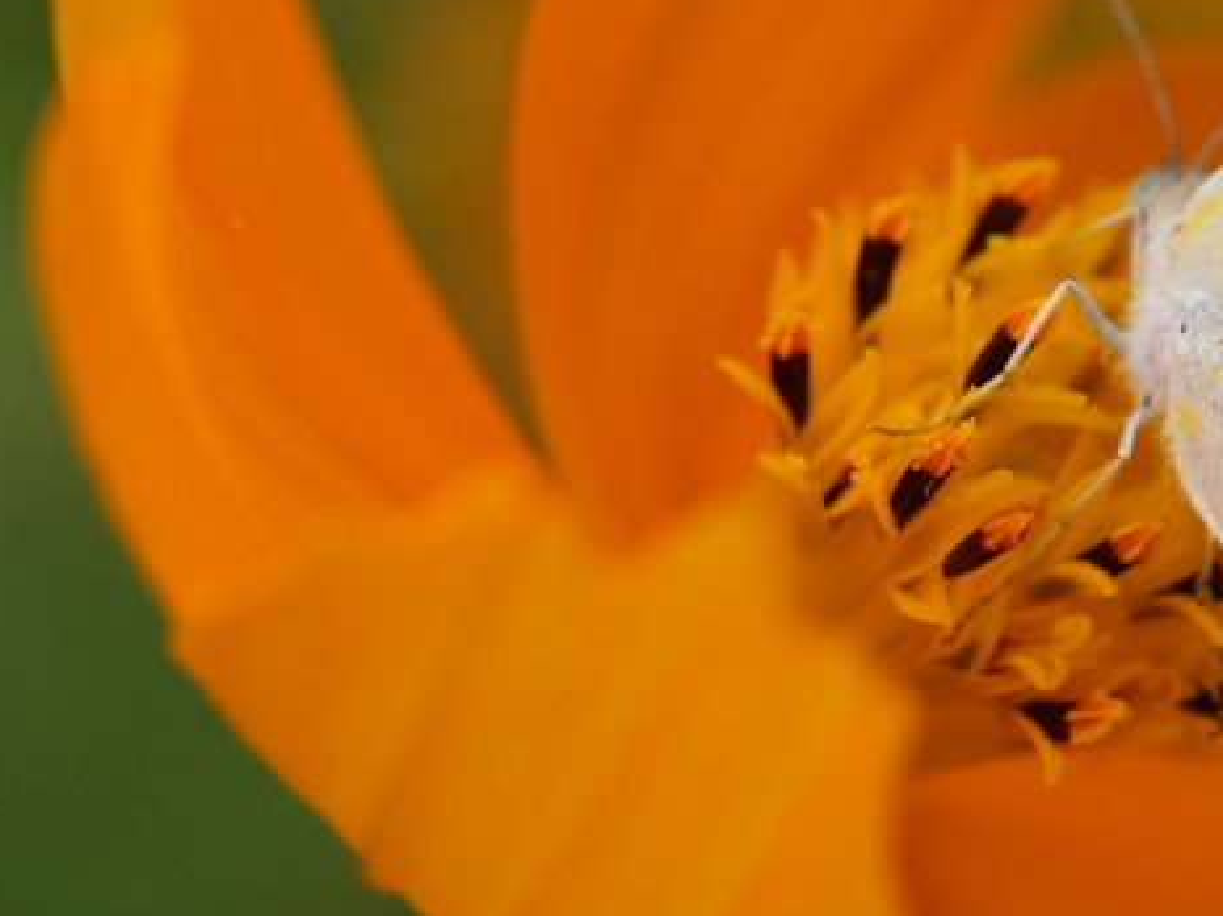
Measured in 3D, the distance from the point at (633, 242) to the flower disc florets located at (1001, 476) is 1.6 centimetres.
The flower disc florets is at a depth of 12.9 centimetres.
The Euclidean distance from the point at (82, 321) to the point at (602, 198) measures 3.8 centimetres.
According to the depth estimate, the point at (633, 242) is 13.9 centimetres from the camera.
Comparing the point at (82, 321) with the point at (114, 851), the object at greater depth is the point at (114, 851).
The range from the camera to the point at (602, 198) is 13.8 centimetres.
